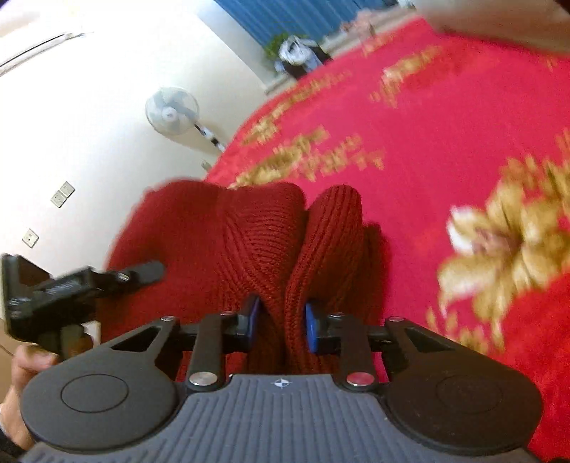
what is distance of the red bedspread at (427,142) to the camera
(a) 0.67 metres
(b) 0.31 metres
b
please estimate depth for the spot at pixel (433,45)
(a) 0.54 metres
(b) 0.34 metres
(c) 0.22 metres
a
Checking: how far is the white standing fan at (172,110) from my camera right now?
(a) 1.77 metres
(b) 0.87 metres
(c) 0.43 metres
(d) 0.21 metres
a
